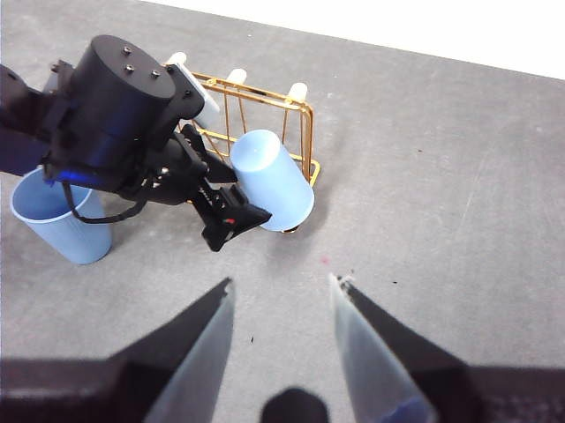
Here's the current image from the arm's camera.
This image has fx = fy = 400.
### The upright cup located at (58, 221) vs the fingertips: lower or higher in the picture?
higher

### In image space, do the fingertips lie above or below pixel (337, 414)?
above

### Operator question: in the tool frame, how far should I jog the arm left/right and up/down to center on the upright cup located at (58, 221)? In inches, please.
left by 9.0 inches, then down by 3.3 inches

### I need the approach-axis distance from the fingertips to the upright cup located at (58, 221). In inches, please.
approximately 10.0 inches

